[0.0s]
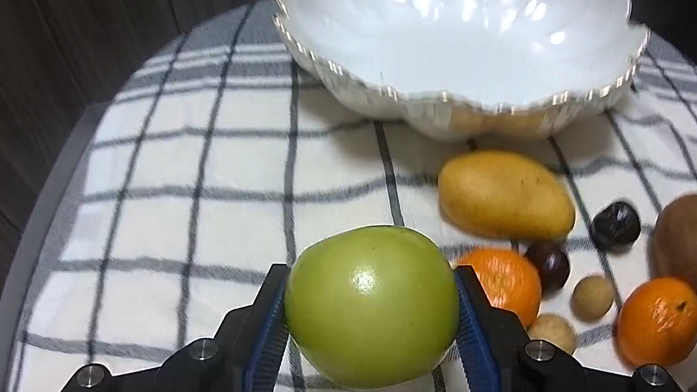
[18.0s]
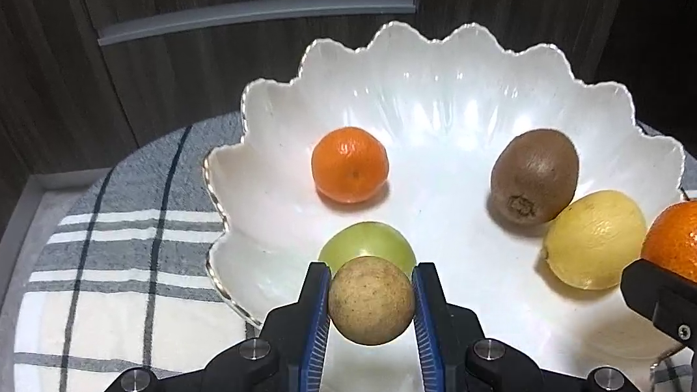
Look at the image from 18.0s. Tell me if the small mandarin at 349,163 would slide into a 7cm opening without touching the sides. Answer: yes
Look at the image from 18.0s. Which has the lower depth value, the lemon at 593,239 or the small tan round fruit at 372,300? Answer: I'd say the small tan round fruit.
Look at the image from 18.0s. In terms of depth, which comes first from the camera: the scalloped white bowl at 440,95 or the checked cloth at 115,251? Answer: The checked cloth, it seems.
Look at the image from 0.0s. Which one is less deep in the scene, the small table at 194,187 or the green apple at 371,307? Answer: The green apple is nearer the lens.
